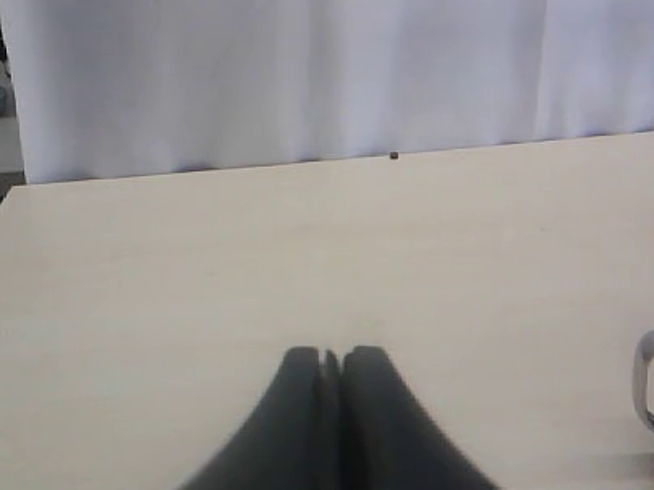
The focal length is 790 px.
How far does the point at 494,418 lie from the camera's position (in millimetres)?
400

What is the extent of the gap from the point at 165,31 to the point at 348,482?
0.562 metres

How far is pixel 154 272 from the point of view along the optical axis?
1.787ft

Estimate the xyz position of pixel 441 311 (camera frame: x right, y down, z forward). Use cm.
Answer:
(6.9, 4.0, 48.0)

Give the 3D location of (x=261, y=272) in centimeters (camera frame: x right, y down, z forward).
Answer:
(-4.4, 1.8, 53.4)

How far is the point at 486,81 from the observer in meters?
0.651

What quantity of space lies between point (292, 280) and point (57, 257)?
0.577 feet

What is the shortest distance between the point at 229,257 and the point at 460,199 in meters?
0.181

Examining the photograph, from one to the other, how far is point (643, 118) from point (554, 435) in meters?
0.392

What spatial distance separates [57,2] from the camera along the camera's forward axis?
1.951ft

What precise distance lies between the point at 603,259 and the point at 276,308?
0.705ft

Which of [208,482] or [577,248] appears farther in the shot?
[577,248]

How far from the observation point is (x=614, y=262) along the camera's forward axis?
0.513 m

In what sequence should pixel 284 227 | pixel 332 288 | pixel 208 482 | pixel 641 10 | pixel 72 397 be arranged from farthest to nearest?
pixel 641 10, pixel 284 227, pixel 332 288, pixel 72 397, pixel 208 482

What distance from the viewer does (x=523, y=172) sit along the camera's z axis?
0.635 metres

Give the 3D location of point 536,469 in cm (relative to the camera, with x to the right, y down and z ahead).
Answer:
(9.7, 10.4, 36.9)

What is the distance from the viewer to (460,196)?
60.7cm

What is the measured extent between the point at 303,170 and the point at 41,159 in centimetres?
21.5

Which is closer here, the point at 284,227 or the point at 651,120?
the point at 284,227

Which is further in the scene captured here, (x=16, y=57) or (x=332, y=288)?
(x=16, y=57)

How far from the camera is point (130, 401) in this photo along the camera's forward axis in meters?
0.432

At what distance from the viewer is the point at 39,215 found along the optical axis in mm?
629

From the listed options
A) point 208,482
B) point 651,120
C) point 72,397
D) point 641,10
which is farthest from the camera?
point 651,120
